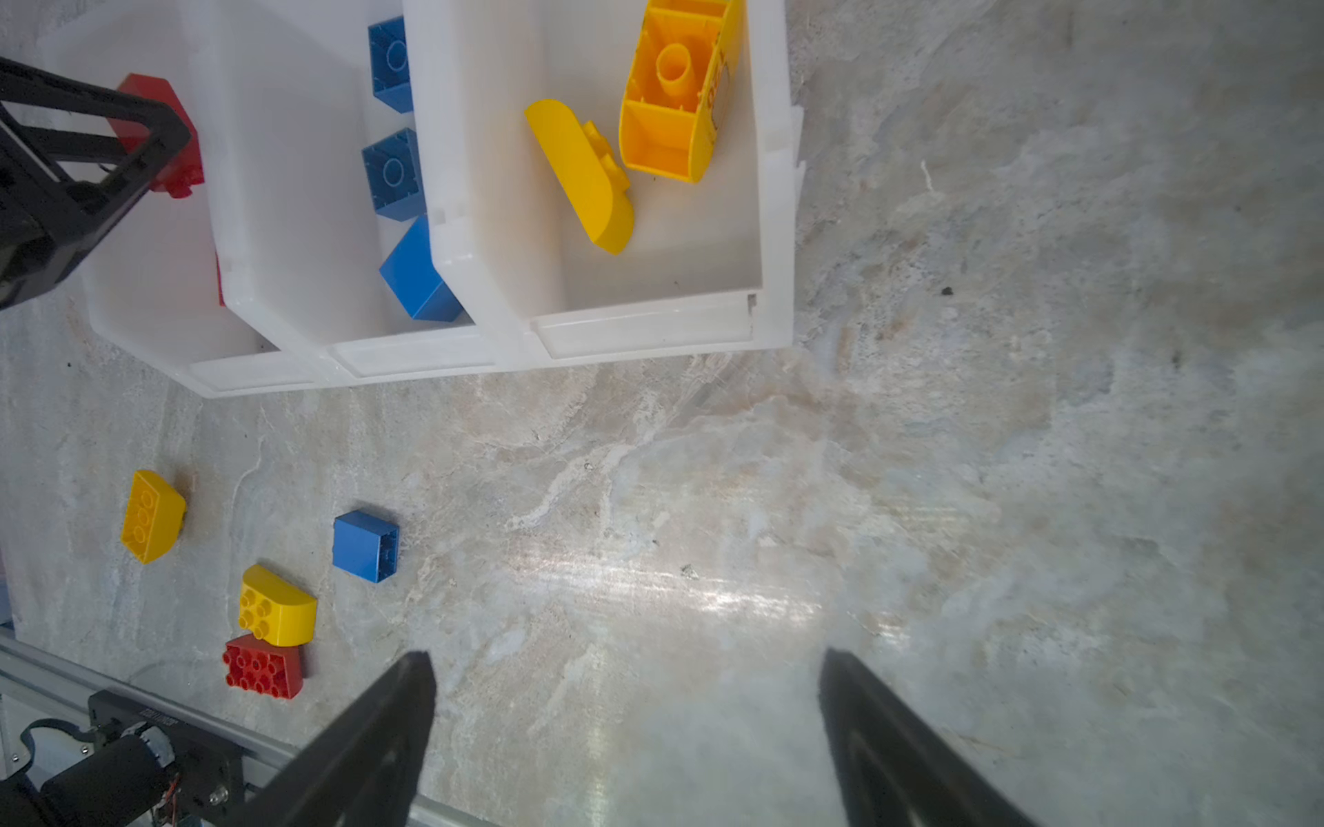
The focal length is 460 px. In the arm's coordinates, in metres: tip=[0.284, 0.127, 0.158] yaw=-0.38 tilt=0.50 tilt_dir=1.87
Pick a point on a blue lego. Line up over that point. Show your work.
Blue lego: at (365, 546)
Where the gripper would land: (719, 493)
Gap right in the picture ≈ -0.217 m
Gap up in the picture ≈ -0.046 m
Picture right, in the arm's axes = (cos(yaw), sin(yaw)) = (cos(-0.38), sin(-0.38)) = (0.929, -0.371)
Picture up, in the arm's axes = (-sin(yaw), cos(yaw)) = (0.371, 0.929)
Move = gap right * picture right + gap up * picture up = -0.217 * (0.929, -0.371) + (-0.046) * (0.371, 0.929) = (-0.219, 0.038) m
Target = tip + move = (0.284, 0.127) + (-0.219, 0.038) = (0.065, 0.165) m
Length of the move = sqrt((-0.219)^2 + 0.038^2) = 0.222 m
Already lined up (within 0.02 m)? 0.222 >= 0.02, so no
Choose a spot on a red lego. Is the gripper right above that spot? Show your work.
Red lego: at (264, 667)
Where the gripper would land: (719, 493)
Gap right in the picture ≈ -0.320 m
Gap up in the picture ≈ -0.142 m
Picture right, in the arm's axes = (cos(yaw), sin(yaw)) = (cos(-0.38), sin(-0.38)) = (0.929, -0.371)
Picture up, in the arm's axes = (-sin(yaw), cos(yaw)) = (0.371, 0.929)
Move = gap right * picture right + gap up * picture up = -0.320 * (0.929, -0.371) + (-0.142) * (0.371, 0.929) = (-0.350, -0.013) m
Target = tip + move = (0.284, 0.127) + (-0.350, -0.013) = (-0.066, 0.114) m
Length of the move = sqrt((-0.350)^2 + (-0.013)^2) = 0.350 m
Lined up (within 0.02 m)? 0.350 >= 0.02, so no
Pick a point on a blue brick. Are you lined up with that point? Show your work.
Blue brick: at (416, 282)
Where the gripper would land: (719, 493)
Gap right in the picture ≈ -0.147 m
Gap up in the picture ≈ 0.099 m
Picture right, in the arm's axes = (cos(yaw), sin(yaw)) = (cos(-0.38), sin(-0.38)) = (0.929, -0.371)
Picture up, in the arm's axes = (-sin(yaw), cos(yaw)) = (0.371, 0.929)
Move = gap right * picture right + gap up * picture up = -0.147 * (0.929, -0.371) + 0.099 * (0.371, 0.929) = (-0.100, 0.147) m
Target = tip + move = (0.284, 0.127) + (-0.100, 0.147) = (0.184, 0.274) m
Length of the move = sqrt((-0.100)^2 + 0.147^2) = 0.178 m
Lined up (within 0.02 m)? 0.178 >= 0.02, so no
